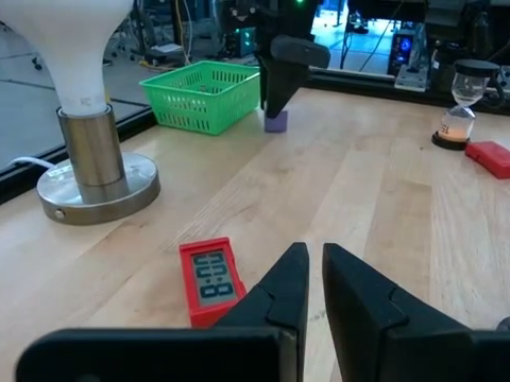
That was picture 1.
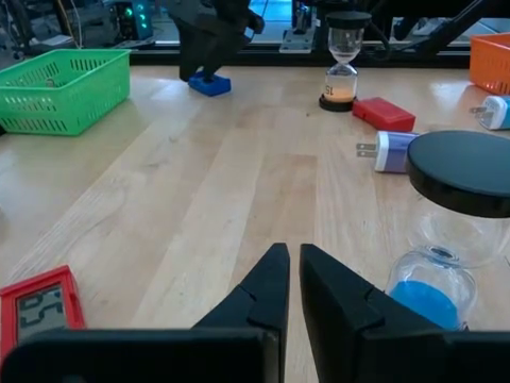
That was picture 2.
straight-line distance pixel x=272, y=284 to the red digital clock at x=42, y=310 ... 6.2 in.
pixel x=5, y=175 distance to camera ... 12.3 in.
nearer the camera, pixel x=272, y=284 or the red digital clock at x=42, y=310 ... Pixel x=272, y=284.
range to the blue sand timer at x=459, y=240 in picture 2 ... 5.0 in.
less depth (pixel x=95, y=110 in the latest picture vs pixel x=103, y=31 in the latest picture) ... Pixel x=95, y=110 in the latest picture.
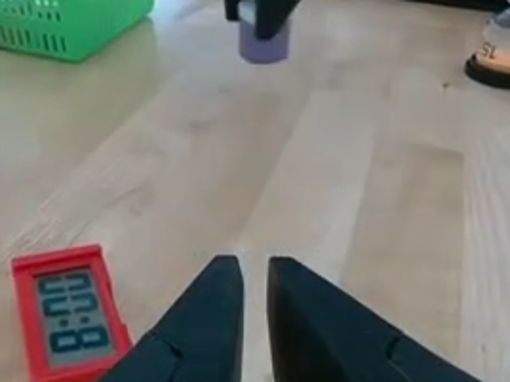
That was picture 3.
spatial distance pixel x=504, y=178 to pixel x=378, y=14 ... 10.3 in.
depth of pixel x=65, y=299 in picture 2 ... 7.2 in.
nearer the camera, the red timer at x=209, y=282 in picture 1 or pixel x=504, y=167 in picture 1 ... The red timer at x=209, y=282 in picture 1.
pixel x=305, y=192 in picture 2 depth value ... 10.6 in.
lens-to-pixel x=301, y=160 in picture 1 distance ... 14.9 in.
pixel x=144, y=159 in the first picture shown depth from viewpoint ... 13.5 in.
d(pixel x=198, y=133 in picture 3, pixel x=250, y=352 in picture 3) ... 6.3 in.
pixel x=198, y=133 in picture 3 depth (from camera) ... 13.8 in.
